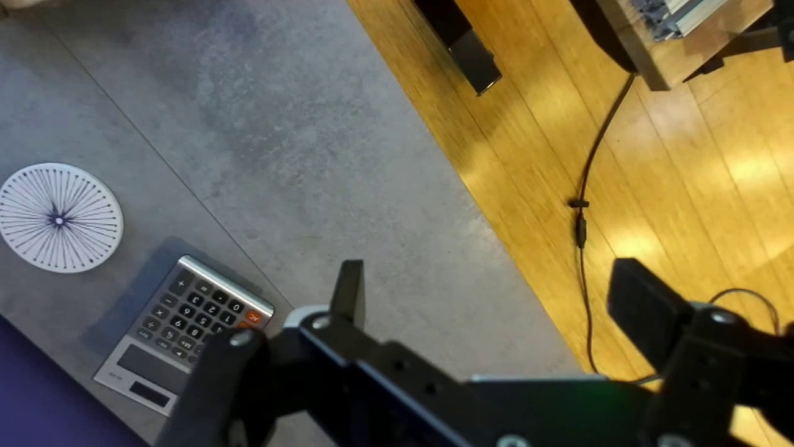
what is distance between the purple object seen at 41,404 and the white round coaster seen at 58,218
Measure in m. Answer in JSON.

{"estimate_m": 0.185}

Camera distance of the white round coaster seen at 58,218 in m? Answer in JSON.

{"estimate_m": 0.424}

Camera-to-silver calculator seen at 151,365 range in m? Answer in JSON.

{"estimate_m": 0.432}

